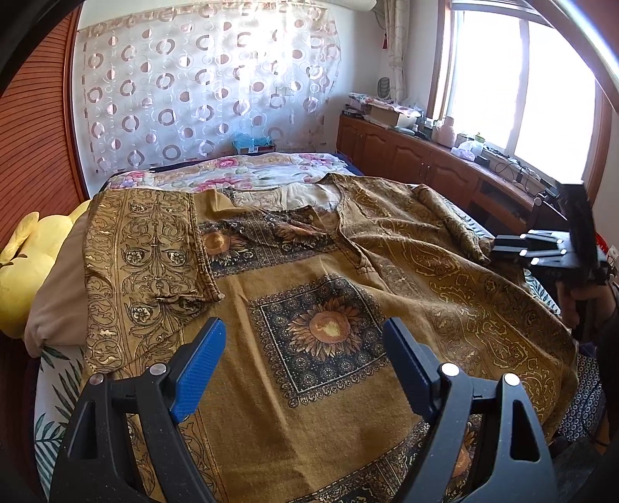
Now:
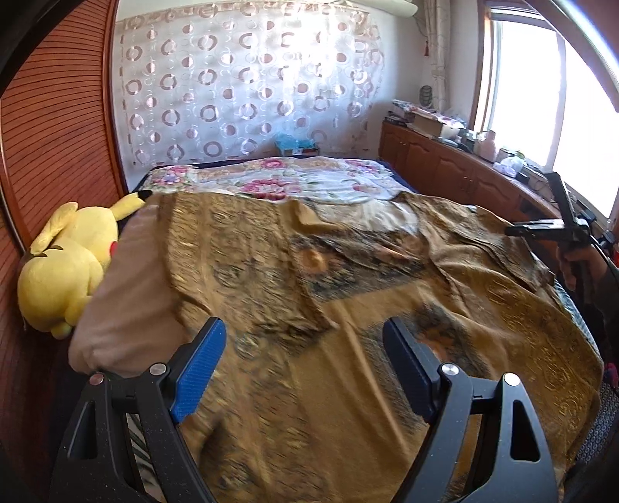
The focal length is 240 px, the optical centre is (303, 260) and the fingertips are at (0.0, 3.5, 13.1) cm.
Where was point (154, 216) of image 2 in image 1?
[88, 213]
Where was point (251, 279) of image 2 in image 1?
[155, 259]
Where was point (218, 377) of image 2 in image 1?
[110, 336]
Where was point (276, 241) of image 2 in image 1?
[183, 226]
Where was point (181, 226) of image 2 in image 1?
[102, 218]
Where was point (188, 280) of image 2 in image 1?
[98, 260]
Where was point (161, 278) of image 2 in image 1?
[83, 261]
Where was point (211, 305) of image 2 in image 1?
[113, 279]
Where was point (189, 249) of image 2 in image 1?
[105, 236]
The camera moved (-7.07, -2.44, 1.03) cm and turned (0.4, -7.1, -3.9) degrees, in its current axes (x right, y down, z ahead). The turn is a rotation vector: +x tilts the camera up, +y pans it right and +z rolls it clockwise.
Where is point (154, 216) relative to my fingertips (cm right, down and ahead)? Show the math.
Same point in image 1: (88, 213)
Lens distortion: too large to triangulate
Depth ≈ 23.1 cm
Right of the camera ≈ -17.0 cm
Down from the camera ≈ -5.0 cm
Offset = (right, down, depth) - fingertips = (-17.0, -5.0, 23.1) - (0.0, 3.5, 13.1) = (-17.0, -8.5, 10.0) cm
Between the fingers? no
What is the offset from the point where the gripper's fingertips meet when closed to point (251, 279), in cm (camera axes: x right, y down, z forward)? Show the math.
Same point in image 1: (155, 259)
Lens distortion: too large to triangulate
Depth ≈ 19.9 cm
Right of the camera = (x - centre x) * depth / focal length = (251 - 303) * 19.9 / 240 = -4.3 cm
Down from the camera = (y - centre y) * depth / focal length = (279 - 260) * 19.9 / 240 = 1.6 cm
Offset = (right, down, depth) - fingertips = (-4.3, 1.6, 19.9) - (0.0, 3.5, 13.1) = (-4.3, -1.9, 6.8) cm
Between the fingers? no
